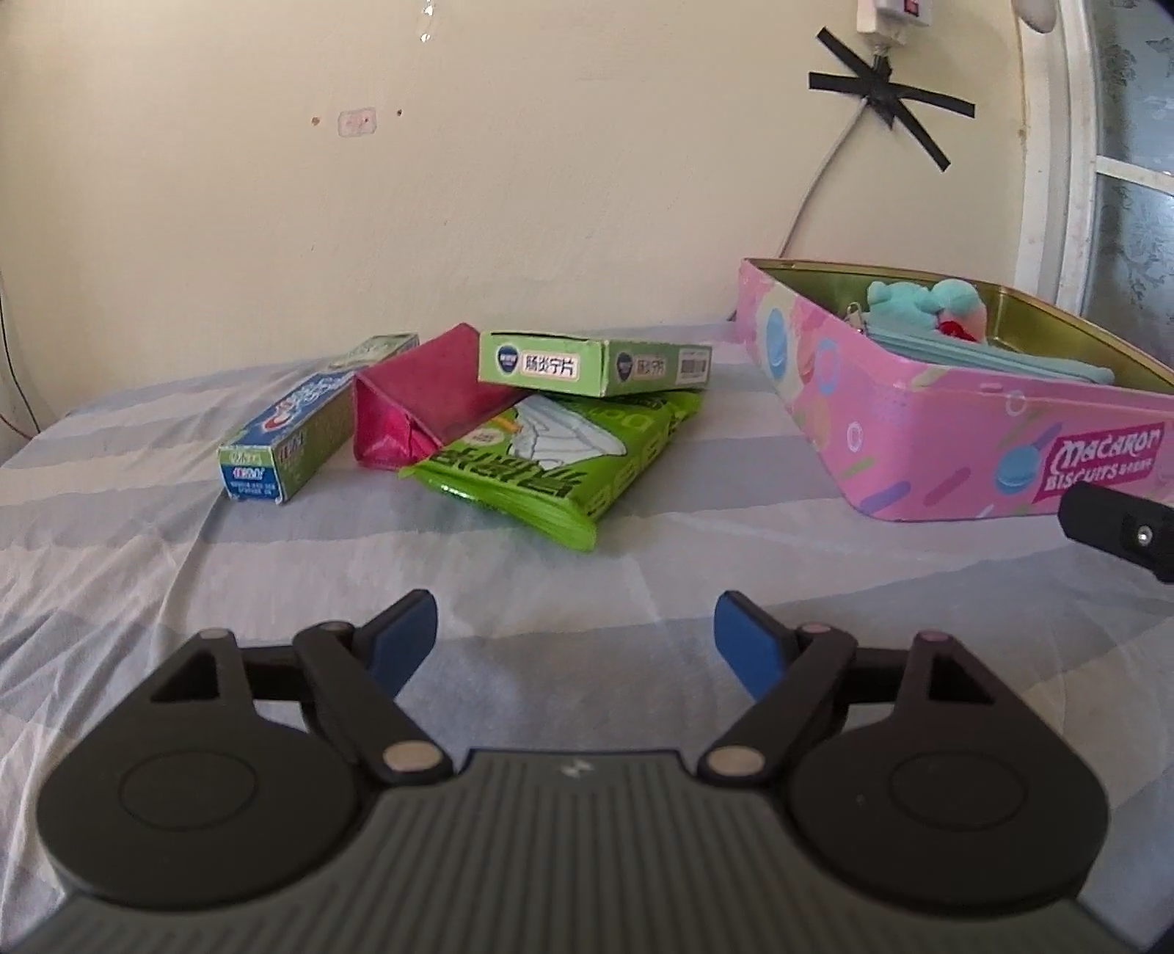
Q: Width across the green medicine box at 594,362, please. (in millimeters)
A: Width-wise, the green medicine box at 594,362 comes in at 25 mm.
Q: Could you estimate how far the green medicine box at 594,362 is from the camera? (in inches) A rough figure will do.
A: The z-distance from the camera to the green medicine box at 594,362 is 9 in.
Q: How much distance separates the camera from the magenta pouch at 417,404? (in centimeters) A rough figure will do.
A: The z-distance from the camera to the magenta pouch at 417,404 is 24 cm.
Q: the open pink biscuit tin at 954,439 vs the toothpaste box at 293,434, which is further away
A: Of the two, the open pink biscuit tin at 954,439 and the toothpaste box at 293,434, the farther is the toothpaste box.
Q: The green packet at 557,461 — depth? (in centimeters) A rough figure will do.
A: The distance between the lens and the green packet at 557,461 is 21 cm.
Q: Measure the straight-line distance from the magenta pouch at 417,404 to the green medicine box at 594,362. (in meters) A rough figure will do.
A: Taking depth into account, the magenta pouch at 417,404 and the green medicine box at 594,362 are 0.08 m apart.
